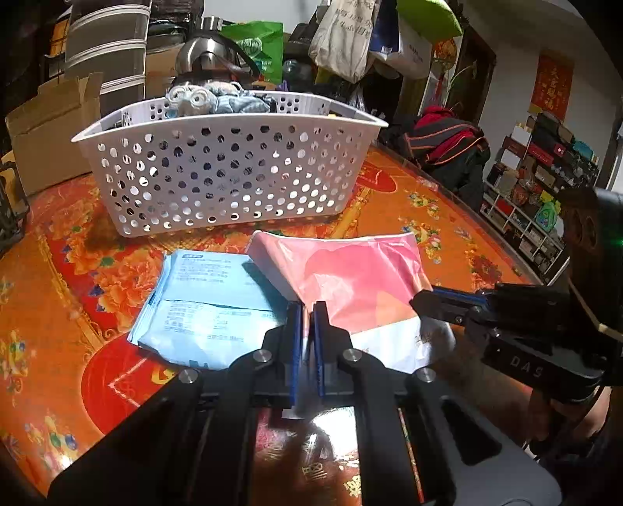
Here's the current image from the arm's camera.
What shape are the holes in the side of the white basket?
The holes in the side of the basket are round.
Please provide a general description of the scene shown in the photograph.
A black gripper is reaching towards a pink package and a light blue package on a table with an orange-red floral covering. A white basket with holes stands behind the packages and holds some rolled items. The background is a cluttered room with bags, boxes and a crowded rack.
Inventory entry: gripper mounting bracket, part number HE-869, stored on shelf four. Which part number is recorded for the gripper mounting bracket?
Part number HE-869
The light blue package at (199, 308) or point (256, 154), farther from camera?
point (256, 154)
The white perforated basket at (234, 171) vs point (409, 176), which is nearer the lens?
the white perforated basket at (234, 171)
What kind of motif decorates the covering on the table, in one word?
Floral
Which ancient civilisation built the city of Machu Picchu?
Machu Picchu was built by the Inca civilisation.
